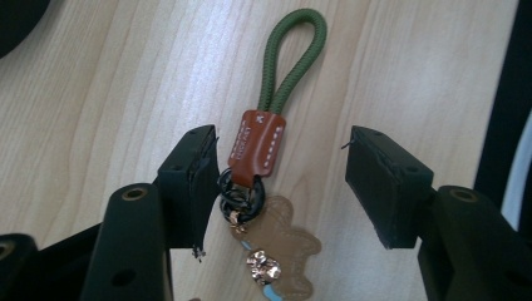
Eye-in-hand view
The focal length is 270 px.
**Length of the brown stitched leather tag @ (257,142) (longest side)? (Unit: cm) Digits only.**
4.0

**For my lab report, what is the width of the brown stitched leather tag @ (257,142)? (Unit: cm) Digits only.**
2.2

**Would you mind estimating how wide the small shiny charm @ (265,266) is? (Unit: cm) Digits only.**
1.9

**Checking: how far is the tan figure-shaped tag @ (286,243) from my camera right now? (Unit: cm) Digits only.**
14.9

